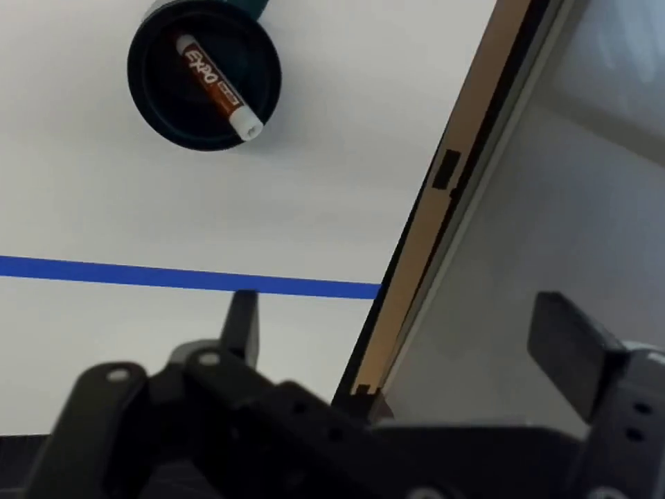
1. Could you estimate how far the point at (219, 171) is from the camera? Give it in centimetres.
It's about 47.3cm away.
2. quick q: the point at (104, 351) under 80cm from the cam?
Yes
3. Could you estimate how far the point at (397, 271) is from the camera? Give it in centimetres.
The point at (397, 271) sits about 158.3cm away.
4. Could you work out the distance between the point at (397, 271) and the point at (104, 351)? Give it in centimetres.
Looks like 112.7cm.
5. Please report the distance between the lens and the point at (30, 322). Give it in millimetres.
It's about 504mm away.
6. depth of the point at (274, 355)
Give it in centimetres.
About 63.2cm.
